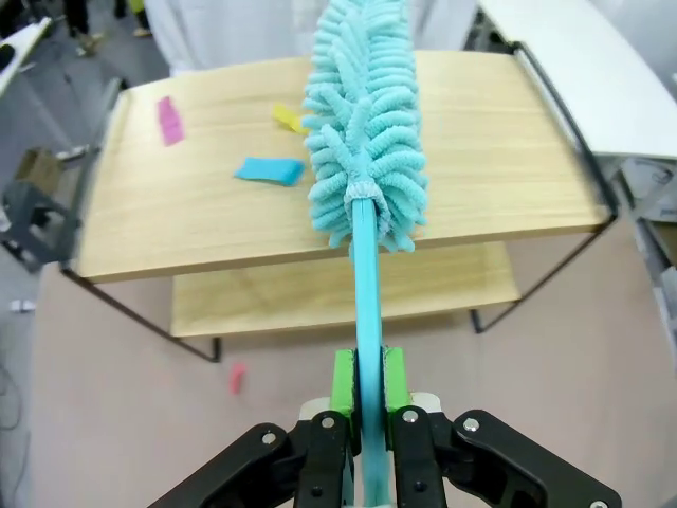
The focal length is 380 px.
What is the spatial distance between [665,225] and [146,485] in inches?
98.58

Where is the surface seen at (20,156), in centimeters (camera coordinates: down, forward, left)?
(-73.0, 191.8, 225.0)

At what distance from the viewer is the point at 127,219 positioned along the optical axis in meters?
0.249

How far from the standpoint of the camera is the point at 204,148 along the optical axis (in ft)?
0.892

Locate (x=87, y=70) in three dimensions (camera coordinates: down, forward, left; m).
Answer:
(-1.522, 2.313, 2.049)

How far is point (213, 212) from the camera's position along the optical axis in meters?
0.249

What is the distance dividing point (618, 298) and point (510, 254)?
0.766 feet

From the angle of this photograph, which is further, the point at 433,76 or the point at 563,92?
the point at 563,92

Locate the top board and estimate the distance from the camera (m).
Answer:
(497, 139), 0.273 m

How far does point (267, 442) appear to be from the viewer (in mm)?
97

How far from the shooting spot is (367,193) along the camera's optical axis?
0.164 meters

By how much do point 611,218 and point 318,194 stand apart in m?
0.215

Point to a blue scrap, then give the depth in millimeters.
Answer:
(270, 170), 258 millimeters

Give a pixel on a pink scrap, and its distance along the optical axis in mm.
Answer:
(170, 119), 288 mm

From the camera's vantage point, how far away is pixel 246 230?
0.243 meters

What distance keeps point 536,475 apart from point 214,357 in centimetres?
53.4

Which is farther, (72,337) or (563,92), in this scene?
(563,92)

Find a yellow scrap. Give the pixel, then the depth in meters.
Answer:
[287, 118], 0.281 meters

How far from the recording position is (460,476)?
95 mm

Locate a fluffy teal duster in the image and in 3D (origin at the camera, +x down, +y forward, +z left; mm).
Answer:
(365, 127), at (-62, 172, -10)

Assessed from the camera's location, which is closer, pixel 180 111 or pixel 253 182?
pixel 253 182

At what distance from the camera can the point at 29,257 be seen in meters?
1.594
